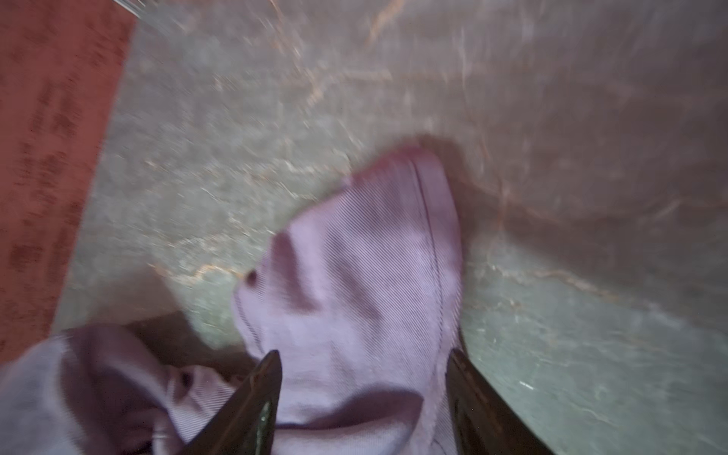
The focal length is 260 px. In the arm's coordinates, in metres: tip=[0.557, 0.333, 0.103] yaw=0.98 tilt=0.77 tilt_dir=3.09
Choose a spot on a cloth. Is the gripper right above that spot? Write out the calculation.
Cloth: at (347, 299)
Where the gripper would land: (415, 329)
Gap right in the image ≈ -0.040 m
Gap up in the image ≈ 0.018 m
Image right, in the arm's axes = (cos(yaw), sin(yaw)) = (cos(0.98), sin(0.98)) = (0.557, 0.830)
Image up, in the arm's axes = (-sin(yaw), cos(yaw)) = (-0.830, 0.557)
Move = gap right · image right + gap up · image up = -0.040 · (0.557, 0.830) + 0.018 · (-0.830, 0.557) = (-0.037, -0.023) m
Goal = tip + move = (0.557, 0.333) + (-0.037, -0.023) = (0.520, 0.310) m
Distance to move = √((-0.037)² + (-0.023)²) = 0.044 m
Lined up (within 0.02 m)? 0.044 ≥ 0.02, so no
